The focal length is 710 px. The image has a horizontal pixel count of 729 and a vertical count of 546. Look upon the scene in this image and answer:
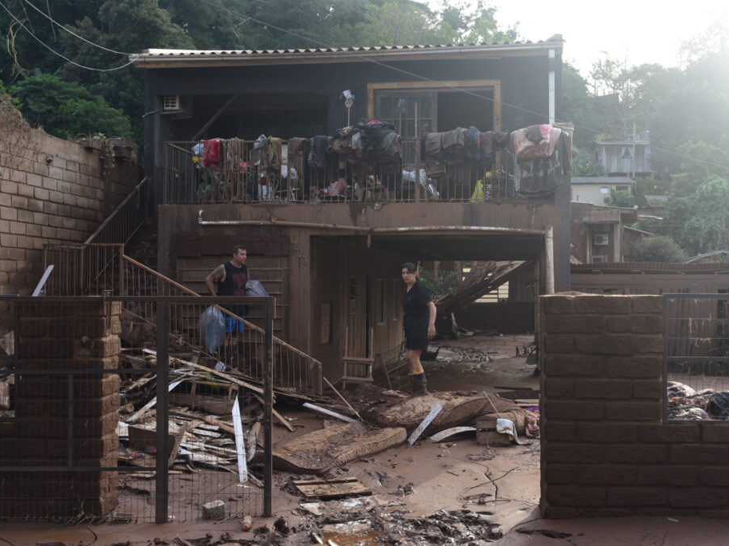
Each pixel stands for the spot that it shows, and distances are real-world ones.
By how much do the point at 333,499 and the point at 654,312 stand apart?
129 inches

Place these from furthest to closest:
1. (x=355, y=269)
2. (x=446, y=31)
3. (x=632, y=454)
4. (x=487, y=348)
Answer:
1. (x=446, y=31)
2. (x=487, y=348)
3. (x=355, y=269)
4. (x=632, y=454)

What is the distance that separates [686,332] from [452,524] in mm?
10715

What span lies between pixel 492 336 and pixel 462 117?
12.0m

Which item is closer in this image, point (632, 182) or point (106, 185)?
point (106, 185)

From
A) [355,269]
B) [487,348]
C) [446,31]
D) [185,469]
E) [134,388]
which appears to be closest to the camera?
[185,469]

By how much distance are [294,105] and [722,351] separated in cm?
1127

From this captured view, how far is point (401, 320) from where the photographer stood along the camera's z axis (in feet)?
74.1

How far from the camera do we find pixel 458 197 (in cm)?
1446

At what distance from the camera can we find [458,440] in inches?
347

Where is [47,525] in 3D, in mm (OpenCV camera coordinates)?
(-2430, 1939, 5511)

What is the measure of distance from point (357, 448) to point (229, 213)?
5.77 meters

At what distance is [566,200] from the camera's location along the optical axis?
1200cm

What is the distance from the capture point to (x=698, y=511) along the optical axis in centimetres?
528

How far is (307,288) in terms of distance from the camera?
1201 cm

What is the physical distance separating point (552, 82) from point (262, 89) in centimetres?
633

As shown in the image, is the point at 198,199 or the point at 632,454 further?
the point at 198,199

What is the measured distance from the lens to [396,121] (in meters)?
15.4

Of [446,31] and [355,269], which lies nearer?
[355,269]

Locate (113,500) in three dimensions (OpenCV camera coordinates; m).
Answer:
(-2.02, 1.83, 5.78)

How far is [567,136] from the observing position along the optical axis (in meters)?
11.8

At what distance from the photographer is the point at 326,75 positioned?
1578 cm

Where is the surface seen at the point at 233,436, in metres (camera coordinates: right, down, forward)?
(-1.45, 1.81, 7.91)
